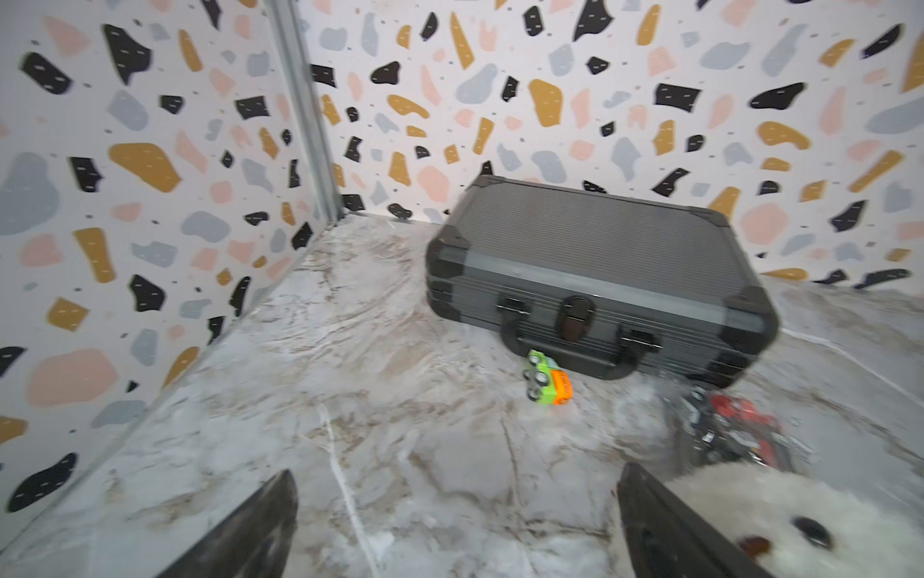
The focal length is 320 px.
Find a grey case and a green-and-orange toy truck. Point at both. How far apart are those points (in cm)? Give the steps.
Grey case: at (611, 282), depth ≈ 30.2 cm
Green-and-orange toy truck: at (550, 384), depth ≈ 31.4 cm
Offset in the image plane ≈ 10.6 cm
Depth offset = 31.4 - 30.2 = 1.2 cm
Straight-line distance = √(offset in the image plane² + depth offset²) = √(10.6² + 1.2²) = 10.7 cm
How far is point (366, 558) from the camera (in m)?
0.23
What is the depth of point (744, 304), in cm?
28.4
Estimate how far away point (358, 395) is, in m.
0.33
